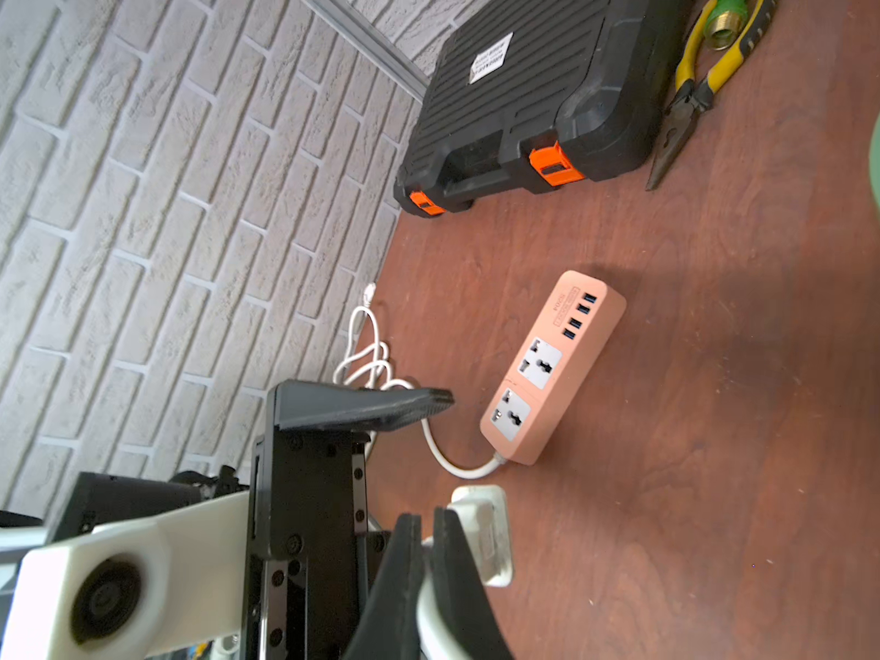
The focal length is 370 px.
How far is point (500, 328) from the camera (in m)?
0.412
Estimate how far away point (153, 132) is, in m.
0.543
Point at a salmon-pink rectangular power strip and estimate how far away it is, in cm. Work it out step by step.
Position in the image: (581, 314)
Endpoints: (500, 454), (600, 281)
Apparent size = sqrt((600 - 500)**2 + (454 - 281)**2) = 200 px
Physical size ~ 15.7 cm
Distance from the camera = focal length * physical size / apparent size = 370 * 15.7 / 200 = 29.0 cm
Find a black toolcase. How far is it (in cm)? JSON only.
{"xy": [551, 78], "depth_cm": 34.4}
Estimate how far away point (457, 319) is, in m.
0.479
